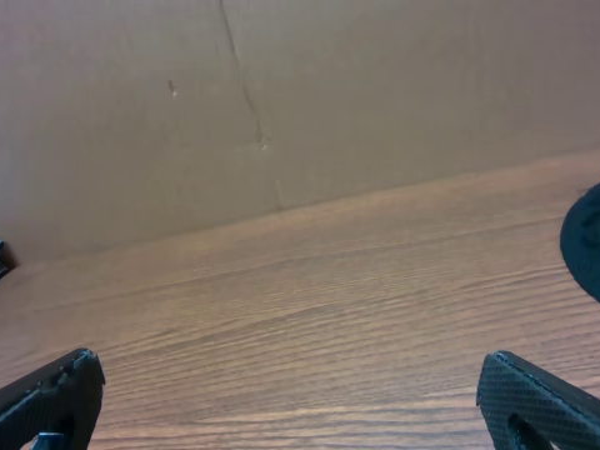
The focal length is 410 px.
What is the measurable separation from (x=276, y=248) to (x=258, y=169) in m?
0.136

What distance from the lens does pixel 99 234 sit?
0.679 metres

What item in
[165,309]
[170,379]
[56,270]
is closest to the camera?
[170,379]

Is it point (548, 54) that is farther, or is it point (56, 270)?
point (56, 270)

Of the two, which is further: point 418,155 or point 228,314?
point 418,155

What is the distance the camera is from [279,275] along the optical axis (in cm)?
48.3

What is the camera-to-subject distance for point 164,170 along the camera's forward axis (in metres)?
0.619

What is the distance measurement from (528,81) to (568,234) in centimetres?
23.7

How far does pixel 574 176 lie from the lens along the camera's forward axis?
515mm

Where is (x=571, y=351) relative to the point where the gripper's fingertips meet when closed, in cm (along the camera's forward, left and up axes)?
(19.8, -19.8, -5.7)

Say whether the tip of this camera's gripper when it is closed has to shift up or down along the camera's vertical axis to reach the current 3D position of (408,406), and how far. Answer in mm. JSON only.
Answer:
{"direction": "down", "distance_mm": 94}

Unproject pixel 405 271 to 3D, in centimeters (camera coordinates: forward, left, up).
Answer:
(42.7, -11.0, -4.9)

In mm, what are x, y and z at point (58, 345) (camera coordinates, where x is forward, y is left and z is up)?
(464, 283, -141)

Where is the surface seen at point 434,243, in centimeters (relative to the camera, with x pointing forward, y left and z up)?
(46.2, -15.2, -2.1)

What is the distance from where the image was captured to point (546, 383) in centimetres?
7.5

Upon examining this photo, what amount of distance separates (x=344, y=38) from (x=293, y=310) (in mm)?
352

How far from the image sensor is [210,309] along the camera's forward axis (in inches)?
17.88

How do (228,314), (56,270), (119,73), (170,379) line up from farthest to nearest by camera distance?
(56,270) > (119,73) > (228,314) > (170,379)

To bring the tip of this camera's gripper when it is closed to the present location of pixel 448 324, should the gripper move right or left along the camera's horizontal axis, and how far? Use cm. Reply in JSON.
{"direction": "right", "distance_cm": 12.9}

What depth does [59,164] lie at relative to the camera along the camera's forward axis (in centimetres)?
62.3

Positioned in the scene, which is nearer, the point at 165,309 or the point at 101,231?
the point at 165,309

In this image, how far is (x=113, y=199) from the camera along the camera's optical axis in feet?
2.124

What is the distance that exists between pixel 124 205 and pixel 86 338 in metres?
0.251

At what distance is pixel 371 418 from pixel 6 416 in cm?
26.4

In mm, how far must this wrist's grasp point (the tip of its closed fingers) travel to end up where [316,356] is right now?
268

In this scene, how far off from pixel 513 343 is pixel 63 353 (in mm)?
455

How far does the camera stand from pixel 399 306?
382mm
